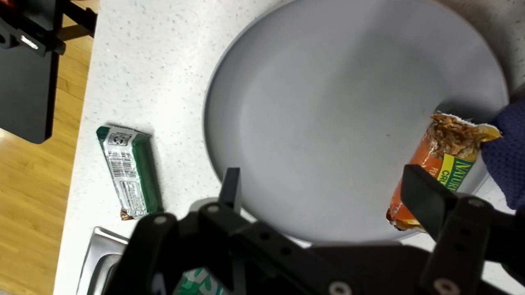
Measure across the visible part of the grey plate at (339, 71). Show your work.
Physical span: about 19.3 cm
Opposite edges: (243, 31), (410, 157)
Span in the image = sqrt((410 - 243)^2 + (157 - 31)^2) = 209 px
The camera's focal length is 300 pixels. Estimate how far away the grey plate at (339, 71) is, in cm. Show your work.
Depth = focal length * physical span / span in the image = 300 * 19.3 / 209 = 27.7 cm
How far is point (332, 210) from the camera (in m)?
0.33
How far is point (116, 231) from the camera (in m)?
0.41
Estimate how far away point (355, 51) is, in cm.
24.9
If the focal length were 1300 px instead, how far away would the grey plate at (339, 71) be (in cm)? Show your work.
Depth = focal length * physical span / span in the image = 1300 * 19.3 / 209 = 120.0 cm
